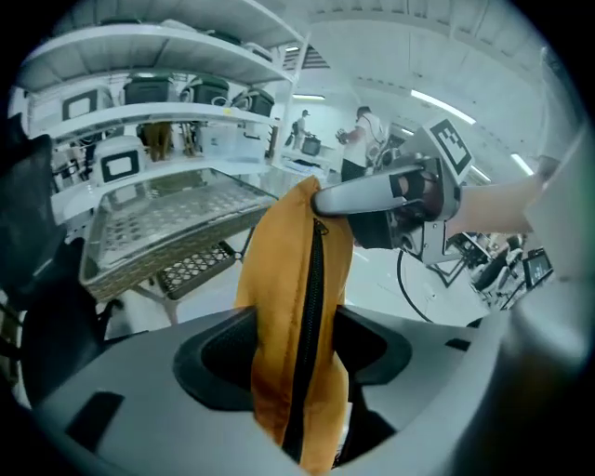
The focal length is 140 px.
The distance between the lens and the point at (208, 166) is 86.1 centimeters.
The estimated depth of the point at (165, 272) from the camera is 50.0 centimeters.
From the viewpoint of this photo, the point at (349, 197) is 11.3 centimeters away.
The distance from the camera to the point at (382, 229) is 15.2 centimeters.
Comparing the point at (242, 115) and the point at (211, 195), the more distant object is the point at (242, 115).
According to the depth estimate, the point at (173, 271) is 52.1 centimeters from the camera.
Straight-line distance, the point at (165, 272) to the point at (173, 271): 4.2 centimeters.
